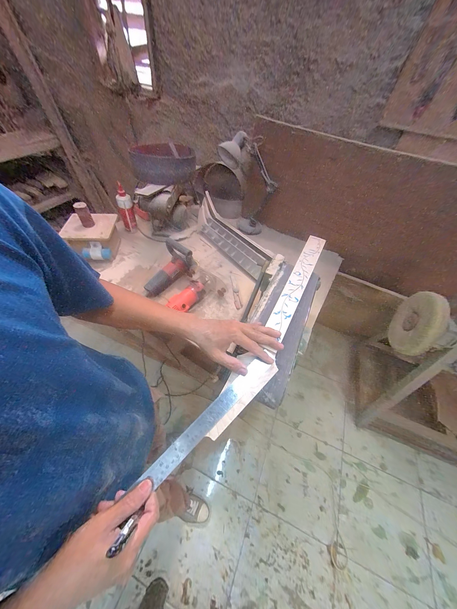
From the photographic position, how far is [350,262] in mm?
1162

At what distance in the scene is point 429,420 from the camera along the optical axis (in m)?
1.15

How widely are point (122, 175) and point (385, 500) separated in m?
2.53

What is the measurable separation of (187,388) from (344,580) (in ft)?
3.46

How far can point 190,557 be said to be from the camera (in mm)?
850

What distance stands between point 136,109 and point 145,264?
952 mm

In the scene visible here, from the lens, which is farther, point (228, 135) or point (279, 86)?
point (228, 135)

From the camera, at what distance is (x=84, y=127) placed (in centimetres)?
133.4

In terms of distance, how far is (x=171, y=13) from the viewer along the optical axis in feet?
2.82

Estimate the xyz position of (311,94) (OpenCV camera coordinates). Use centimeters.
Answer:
(35.5, -90.0, 86.0)

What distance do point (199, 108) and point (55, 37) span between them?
83.0 centimetres

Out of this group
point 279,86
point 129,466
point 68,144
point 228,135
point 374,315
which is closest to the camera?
point 129,466

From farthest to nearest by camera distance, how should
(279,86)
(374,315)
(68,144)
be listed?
(68,144) > (374,315) > (279,86)

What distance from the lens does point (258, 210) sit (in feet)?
3.92

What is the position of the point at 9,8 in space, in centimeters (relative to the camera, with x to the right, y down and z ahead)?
(-108.2, -146.1, 99.1)

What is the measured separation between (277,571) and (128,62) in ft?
8.17

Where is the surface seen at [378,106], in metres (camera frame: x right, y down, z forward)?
(0.635, -0.838, 0.846)

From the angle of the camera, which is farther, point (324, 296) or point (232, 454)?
point (232, 454)

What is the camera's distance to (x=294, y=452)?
111.3 centimetres

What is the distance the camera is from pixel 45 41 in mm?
1065

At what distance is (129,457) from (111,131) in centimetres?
176.9

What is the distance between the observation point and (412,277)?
1.02m
